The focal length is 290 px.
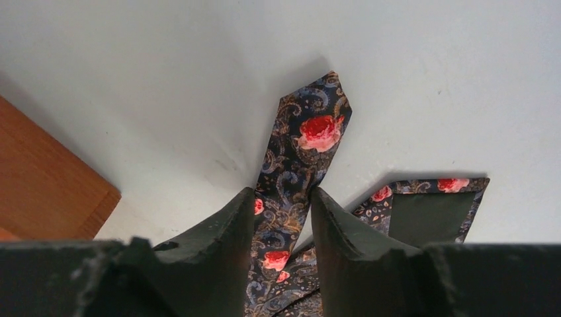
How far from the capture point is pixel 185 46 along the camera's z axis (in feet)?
0.38

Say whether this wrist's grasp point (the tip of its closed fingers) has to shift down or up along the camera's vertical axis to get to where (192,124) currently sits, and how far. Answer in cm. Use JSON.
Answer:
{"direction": "up", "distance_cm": 3.4}

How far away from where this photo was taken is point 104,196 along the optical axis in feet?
0.45

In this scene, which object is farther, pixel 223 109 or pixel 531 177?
pixel 531 177

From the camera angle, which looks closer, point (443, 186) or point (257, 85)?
point (257, 85)

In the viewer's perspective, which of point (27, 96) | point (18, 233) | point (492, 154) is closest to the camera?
point (18, 233)

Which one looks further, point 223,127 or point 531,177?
point 531,177

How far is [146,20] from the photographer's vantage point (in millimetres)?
109

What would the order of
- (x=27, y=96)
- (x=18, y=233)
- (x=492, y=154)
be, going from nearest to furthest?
(x=18, y=233) < (x=27, y=96) < (x=492, y=154)

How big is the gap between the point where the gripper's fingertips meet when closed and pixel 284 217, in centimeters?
1.3

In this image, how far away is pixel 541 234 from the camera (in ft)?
0.59

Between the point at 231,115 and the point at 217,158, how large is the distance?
0.078 ft

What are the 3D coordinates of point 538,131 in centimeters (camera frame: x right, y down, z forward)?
(13.0, -1.4, 14.3)

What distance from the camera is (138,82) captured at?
12.1 centimetres

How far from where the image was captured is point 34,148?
120 millimetres

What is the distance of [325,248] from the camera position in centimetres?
9.8

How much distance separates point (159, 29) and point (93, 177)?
80mm

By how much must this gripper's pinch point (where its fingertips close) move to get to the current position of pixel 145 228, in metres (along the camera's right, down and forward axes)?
(-0.077, 0.021, 0.011)

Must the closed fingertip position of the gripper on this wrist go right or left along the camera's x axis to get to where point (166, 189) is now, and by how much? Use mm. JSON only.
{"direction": "left", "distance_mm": 60}

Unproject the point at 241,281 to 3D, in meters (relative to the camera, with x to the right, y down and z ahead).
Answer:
(-0.015, 0.045, 0.104)

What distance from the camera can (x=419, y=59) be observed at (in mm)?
122

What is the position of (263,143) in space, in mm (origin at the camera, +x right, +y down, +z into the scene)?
(-9, -7, 138)

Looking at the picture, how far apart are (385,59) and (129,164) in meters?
0.13

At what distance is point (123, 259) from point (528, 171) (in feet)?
0.65

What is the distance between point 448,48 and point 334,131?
0.06 metres

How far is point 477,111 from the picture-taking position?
5.36 inches

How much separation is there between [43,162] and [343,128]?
13.2 centimetres
